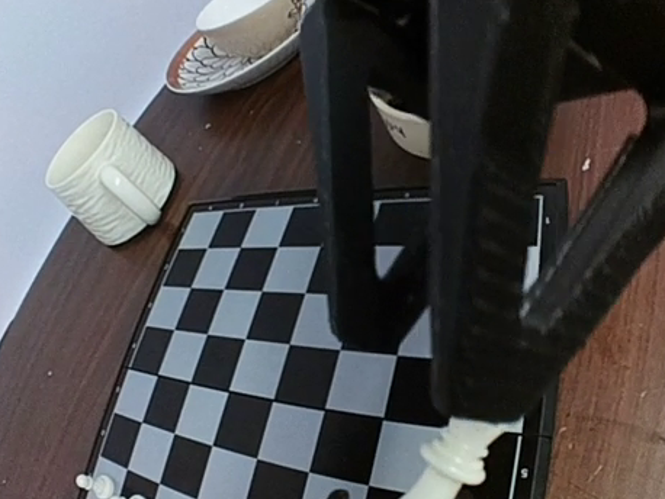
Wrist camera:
<question>Please determine how far apart point <10, 363> and the board near <251, 377> are.</question>
<answer>33.5 cm</answer>
<question>Please determine how far apart the mug near <109, 177> and point <359, 12> are.</question>
<answer>31.4 cm</answer>
<question>Please determine how far apart point <228, 34> and point <154, 430> are.</question>
<answer>36.3 cm</answer>
<question>Please determine how far apart point <283, 39> and point <99, 36> are.</question>
<answer>26.6 cm</answer>
<question>What depth does the camera see the board near <251, 377> at?</question>
<answer>26.3 cm</answer>
<question>Which sits further from the lens, point <359, 12> or the mug near <109, 177>?</question>
<answer>The mug near <109, 177></answer>
<question>Along the viewing direction, how far away is point <283, 39>?</question>
<answer>47.5 cm</answer>
